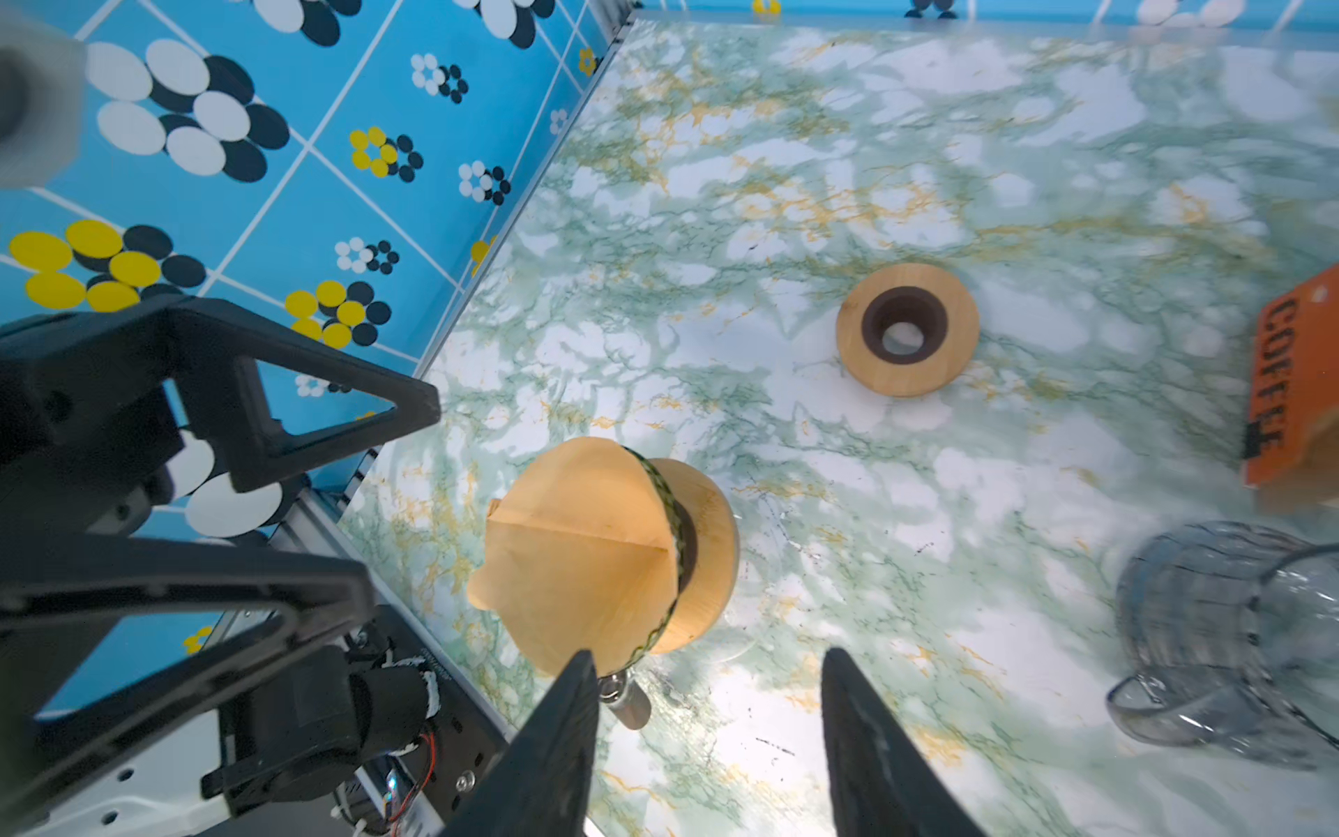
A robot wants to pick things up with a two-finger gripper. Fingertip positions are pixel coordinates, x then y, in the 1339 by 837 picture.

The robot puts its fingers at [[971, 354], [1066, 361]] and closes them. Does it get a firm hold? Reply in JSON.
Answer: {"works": false, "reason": "finger_hits_object"}

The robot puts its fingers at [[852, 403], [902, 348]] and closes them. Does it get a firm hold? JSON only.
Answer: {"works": true}

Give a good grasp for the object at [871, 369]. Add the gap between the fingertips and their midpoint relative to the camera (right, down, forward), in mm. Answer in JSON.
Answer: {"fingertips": [[906, 338], [992, 338]], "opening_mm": 58, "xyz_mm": [180, -48, 355]}

